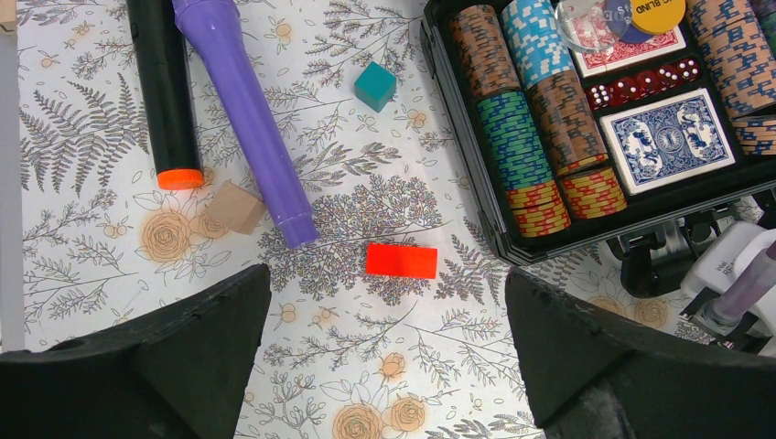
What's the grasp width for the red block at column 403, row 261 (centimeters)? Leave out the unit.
2.4

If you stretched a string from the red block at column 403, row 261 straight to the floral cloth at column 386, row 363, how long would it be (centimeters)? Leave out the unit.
8.4

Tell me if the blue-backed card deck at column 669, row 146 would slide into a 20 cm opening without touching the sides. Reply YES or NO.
YES

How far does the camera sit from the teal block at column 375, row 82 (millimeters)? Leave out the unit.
313

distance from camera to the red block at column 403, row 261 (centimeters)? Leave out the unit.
30.8

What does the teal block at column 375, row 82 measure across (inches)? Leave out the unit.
1.2

